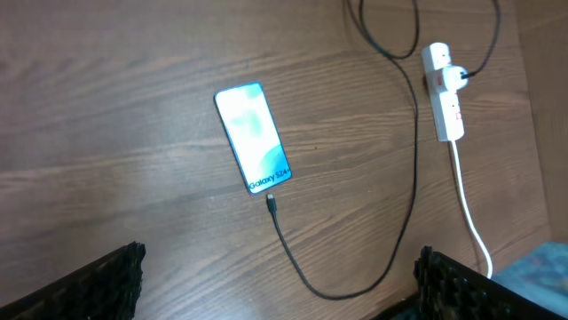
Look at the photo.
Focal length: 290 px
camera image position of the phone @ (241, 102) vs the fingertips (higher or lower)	Higher.
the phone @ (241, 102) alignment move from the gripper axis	6 cm to the left / 4 cm down.
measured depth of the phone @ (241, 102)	43 cm.
